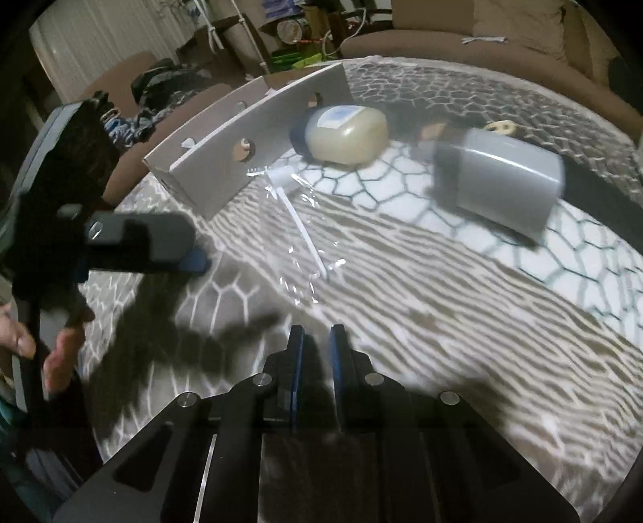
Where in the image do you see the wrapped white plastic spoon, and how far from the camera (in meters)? (302, 225), 0.180 metres
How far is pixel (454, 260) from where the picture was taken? 0.129 metres.
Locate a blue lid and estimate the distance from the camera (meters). (301, 139), 0.201 metres
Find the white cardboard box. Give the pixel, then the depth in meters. (257, 133), 0.216 metres
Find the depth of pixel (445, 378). 0.098 metres.
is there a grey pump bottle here Yes.
